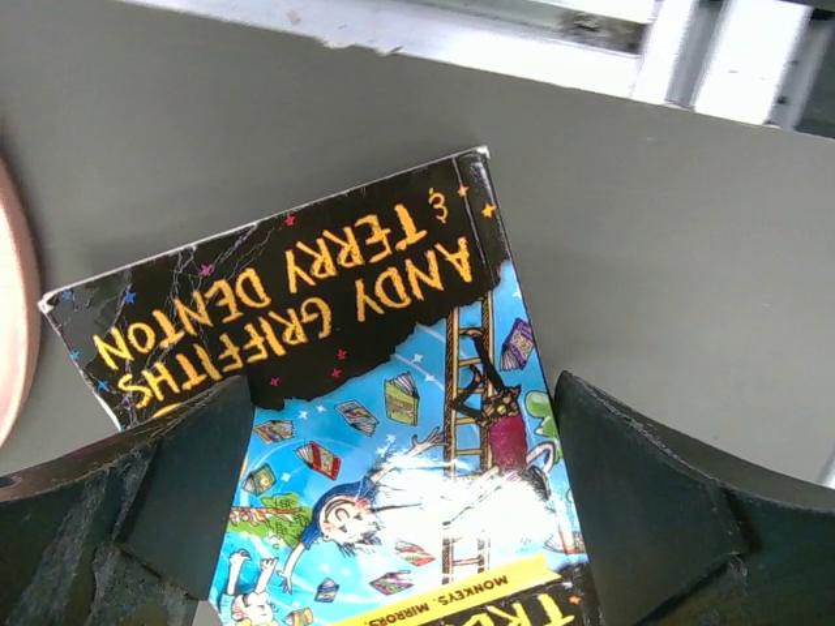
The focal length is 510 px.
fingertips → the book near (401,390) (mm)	8
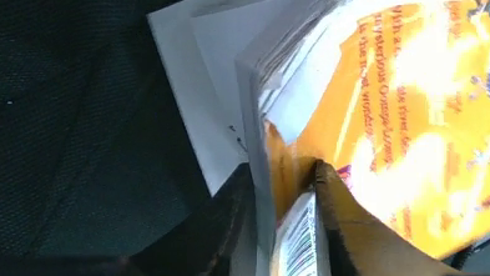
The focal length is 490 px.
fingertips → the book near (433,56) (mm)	56
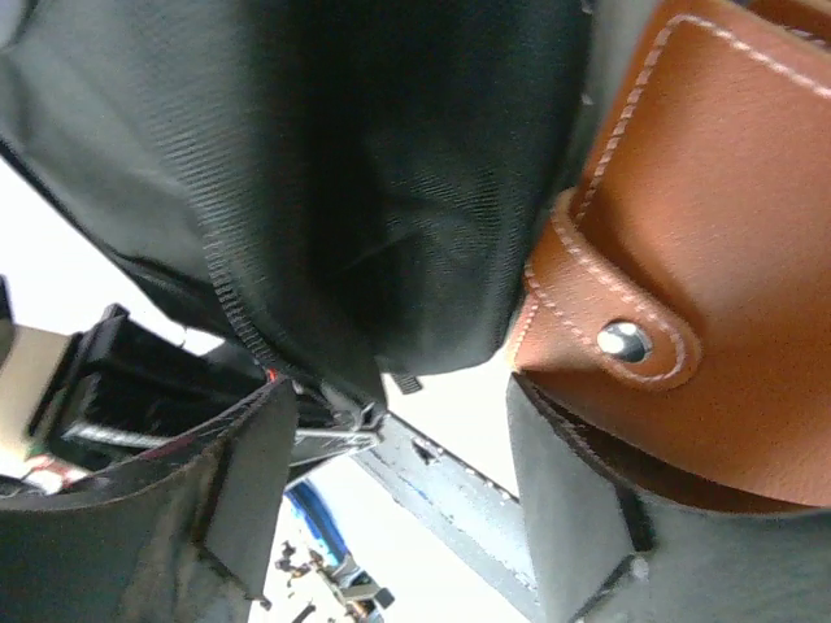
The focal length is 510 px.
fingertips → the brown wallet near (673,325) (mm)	80
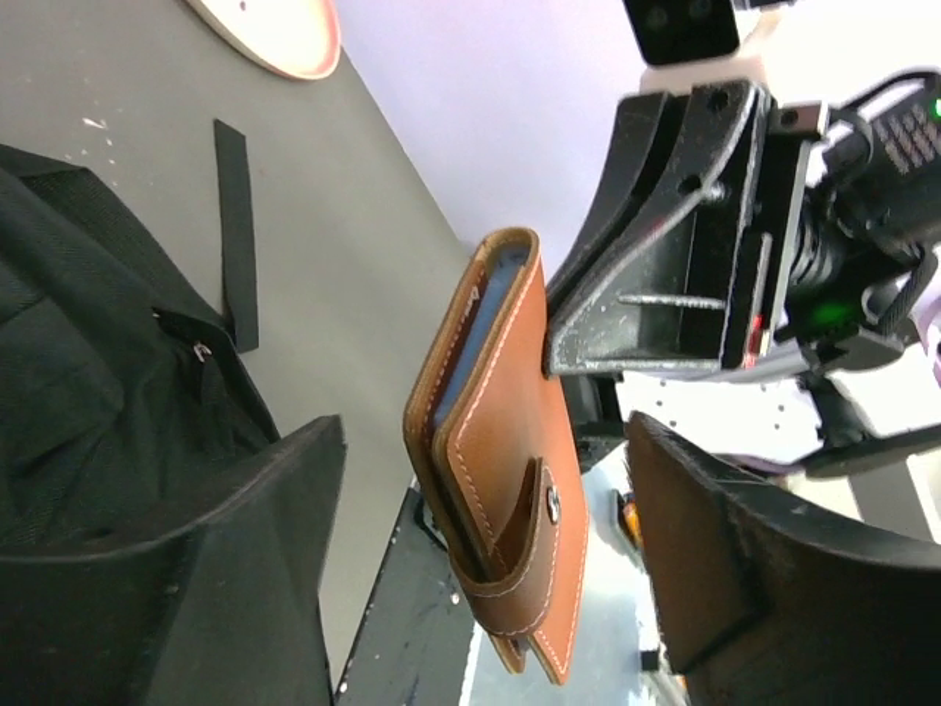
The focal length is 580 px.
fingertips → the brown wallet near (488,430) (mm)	34
